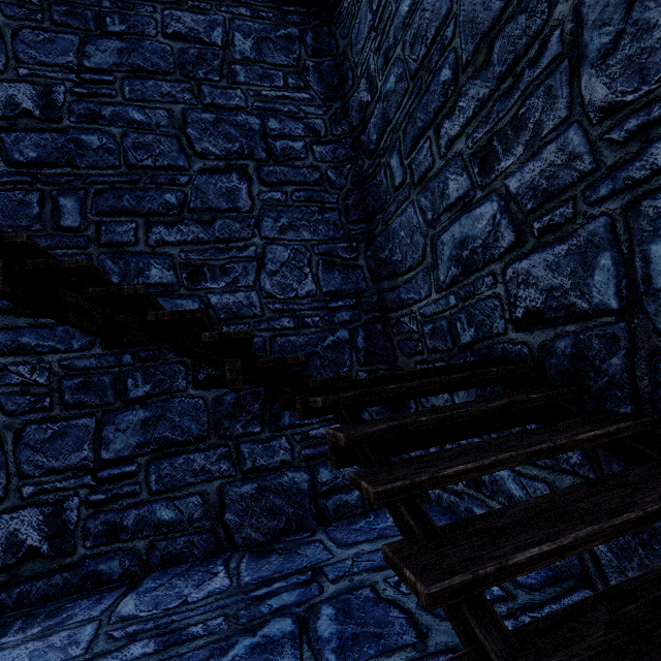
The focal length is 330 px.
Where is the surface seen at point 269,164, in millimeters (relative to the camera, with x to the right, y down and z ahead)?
(-902, -2433, 4852)

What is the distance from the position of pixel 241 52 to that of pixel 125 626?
23.5ft

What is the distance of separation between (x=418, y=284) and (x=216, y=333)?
2604mm

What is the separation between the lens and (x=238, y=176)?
15.4 feet

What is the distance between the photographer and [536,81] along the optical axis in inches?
90.6

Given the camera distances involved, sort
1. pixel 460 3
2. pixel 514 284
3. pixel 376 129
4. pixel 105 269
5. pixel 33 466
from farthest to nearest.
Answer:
pixel 376 129, pixel 105 269, pixel 33 466, pixel 460 3, pixel 514 284

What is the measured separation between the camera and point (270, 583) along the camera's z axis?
3.04 meters

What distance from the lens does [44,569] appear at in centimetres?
335

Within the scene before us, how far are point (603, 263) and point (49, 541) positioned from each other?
213 inches

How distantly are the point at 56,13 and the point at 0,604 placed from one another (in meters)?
7.08

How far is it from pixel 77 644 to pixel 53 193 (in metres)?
4.61

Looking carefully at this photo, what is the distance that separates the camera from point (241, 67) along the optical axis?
504cm

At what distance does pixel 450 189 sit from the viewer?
3271 millimetres

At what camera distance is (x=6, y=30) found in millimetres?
4266

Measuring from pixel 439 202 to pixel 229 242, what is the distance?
2.71 m

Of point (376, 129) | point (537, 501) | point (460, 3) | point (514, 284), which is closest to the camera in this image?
point (537, 501)

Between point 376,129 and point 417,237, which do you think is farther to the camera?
point 376,129

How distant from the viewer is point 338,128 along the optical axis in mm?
5227

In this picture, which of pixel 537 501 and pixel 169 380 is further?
pixel 169 380

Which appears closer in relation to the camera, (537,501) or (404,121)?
(537,501)

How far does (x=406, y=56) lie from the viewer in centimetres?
375

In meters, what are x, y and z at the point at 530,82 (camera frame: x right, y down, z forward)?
(1.42, -1.76, 2.35)

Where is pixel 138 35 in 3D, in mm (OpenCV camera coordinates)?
(-2735, -4210, 4719)
